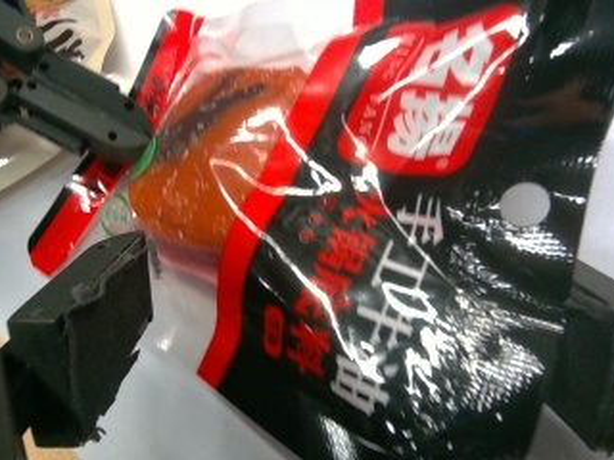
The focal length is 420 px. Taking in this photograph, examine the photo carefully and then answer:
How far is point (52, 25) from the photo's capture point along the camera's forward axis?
0.575 ft

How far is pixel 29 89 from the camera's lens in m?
0.12

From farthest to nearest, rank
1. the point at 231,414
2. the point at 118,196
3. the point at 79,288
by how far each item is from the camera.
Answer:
the point at 118,196 → the point at 231,414 → the point at 79,288

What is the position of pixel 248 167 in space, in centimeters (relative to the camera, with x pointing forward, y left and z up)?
(10.2, 1.4, 1.5)

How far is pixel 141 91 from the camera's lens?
0.15 meters

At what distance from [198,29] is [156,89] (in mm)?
31

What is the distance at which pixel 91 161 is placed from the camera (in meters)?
0.14

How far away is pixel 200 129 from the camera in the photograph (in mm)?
114

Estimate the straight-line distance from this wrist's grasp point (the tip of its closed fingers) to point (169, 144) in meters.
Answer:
0.05

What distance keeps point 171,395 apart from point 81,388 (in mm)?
61

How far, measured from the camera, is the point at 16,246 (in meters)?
0.16

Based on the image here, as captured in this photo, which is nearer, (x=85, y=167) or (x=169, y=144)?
(x=169, y=144)

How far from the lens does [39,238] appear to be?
0.477 feet

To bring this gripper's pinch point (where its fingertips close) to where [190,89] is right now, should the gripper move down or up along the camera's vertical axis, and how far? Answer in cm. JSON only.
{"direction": "up", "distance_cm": 5.0}

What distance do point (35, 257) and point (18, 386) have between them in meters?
0.10

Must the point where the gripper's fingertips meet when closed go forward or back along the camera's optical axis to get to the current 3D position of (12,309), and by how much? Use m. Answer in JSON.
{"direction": "forward", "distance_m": 0.037}

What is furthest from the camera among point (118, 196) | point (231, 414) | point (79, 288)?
point (118, 196)

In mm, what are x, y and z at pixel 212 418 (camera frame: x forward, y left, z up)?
(117, 27, -54)

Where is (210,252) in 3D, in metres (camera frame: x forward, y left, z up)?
(0.102, 0.024, -0.005)

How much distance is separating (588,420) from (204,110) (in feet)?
0.35

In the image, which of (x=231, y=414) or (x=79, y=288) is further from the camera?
(x=231, y=414)

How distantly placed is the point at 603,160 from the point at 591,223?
0.02m

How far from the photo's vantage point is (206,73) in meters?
0.12

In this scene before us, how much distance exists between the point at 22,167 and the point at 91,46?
0.06 m

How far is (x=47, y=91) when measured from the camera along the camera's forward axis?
0.401ft

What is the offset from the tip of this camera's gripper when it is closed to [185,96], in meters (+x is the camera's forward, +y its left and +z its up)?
(0.014, 0.039, 0.048)

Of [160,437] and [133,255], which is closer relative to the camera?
[133,255]
